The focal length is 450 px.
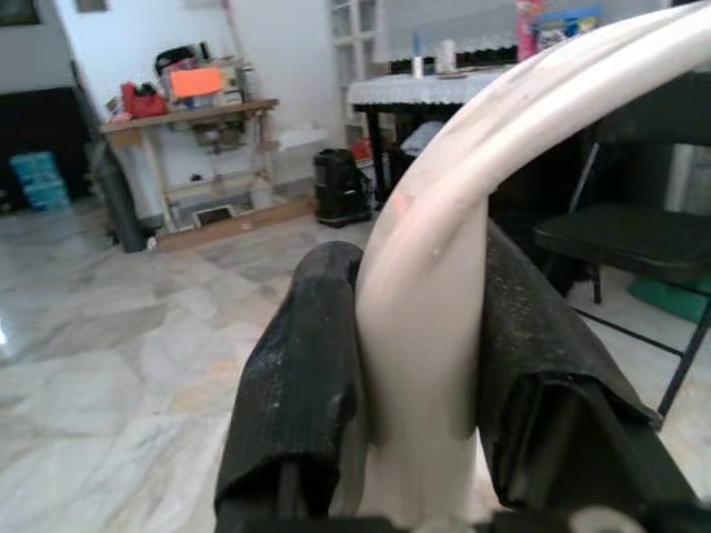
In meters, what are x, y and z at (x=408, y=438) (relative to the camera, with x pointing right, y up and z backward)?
(0.009, -0.030, -0.075)

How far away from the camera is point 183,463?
1.054 m

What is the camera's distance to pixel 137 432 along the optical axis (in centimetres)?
116.6

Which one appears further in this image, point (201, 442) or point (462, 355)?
point (201, 442)

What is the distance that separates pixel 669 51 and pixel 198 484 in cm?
113.8

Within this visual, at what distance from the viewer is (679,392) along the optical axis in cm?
108.0

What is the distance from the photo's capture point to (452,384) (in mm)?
70

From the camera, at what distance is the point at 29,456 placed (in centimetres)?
113.1

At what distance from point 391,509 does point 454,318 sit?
0.134 feet

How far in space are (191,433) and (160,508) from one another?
20.2cm

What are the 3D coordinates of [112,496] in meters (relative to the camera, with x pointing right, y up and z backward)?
(-0.538, -0.530, -0.994)

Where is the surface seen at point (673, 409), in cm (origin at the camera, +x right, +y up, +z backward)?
(73.2, -34.9, -103.5)

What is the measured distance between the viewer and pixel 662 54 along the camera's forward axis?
0.281 ft

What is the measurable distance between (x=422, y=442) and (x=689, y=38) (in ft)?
0.293

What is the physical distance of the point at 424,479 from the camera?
0.079 m

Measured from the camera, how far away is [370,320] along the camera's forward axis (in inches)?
2.66

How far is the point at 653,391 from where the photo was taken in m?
1.094

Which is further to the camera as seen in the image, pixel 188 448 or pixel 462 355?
pixel 188 448

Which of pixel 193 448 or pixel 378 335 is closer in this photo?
pixel 378 335

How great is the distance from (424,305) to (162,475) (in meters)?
1.175
